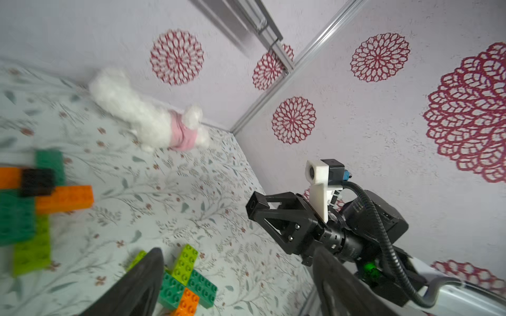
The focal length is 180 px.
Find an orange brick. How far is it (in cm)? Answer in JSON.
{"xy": [67, 199], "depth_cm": 26.9}
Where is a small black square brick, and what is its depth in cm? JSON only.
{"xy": [37, 179], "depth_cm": 24.3}
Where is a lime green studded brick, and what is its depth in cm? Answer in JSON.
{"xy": [181, 272], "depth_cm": 32.2}
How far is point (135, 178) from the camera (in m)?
0.40
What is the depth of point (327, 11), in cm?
67.6
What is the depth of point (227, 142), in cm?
83.5
